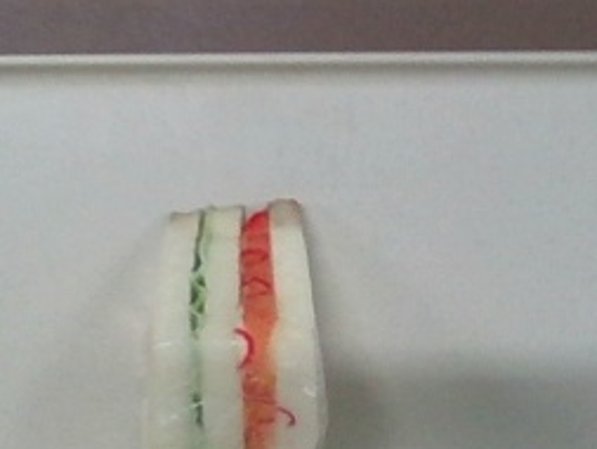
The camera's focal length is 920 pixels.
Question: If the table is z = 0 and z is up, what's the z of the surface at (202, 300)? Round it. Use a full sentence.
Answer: The surface at (202, 300) is 7 centimetres above the table.

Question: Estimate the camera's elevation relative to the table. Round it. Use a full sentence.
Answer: The camera is 33 centimetres above the table.

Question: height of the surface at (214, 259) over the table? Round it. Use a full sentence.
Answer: Measured up from the table, the surface at (214, 259) is at 6 centimetres.

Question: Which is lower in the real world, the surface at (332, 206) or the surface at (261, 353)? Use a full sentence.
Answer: Of the surface at (332, 206) and the surface at (261, 353), the surface at (332, 206) is lower.

